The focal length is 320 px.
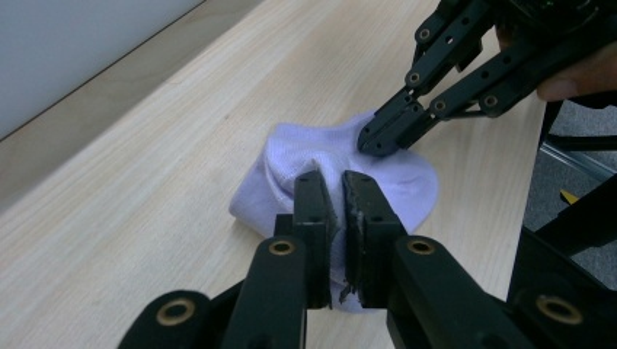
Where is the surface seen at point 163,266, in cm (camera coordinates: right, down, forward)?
(-6.6, 4.2, 14.4)

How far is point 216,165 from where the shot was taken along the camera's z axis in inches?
6.79

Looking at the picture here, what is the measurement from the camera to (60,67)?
15.4cm

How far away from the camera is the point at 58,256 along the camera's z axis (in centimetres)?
13.7

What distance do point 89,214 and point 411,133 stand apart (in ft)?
0.537

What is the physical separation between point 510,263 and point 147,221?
0.655 ft

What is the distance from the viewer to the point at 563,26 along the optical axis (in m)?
0.124

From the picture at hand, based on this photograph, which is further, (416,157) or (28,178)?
(416,157)

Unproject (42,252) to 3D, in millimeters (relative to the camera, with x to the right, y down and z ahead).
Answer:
(-116, 34, 136)

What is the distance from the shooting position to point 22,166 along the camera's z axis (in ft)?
0.495

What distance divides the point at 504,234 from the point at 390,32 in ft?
0.579

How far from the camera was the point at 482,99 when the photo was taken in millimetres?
145

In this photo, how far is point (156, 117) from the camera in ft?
0.585

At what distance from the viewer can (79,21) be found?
0.148 meters

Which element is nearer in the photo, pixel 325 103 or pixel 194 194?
pixel 194 194

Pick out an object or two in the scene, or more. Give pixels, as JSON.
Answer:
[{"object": "lilac sock", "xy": [320, 156]}]

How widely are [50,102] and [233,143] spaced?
9.5 cm

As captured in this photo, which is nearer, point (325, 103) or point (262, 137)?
point (262, 137)
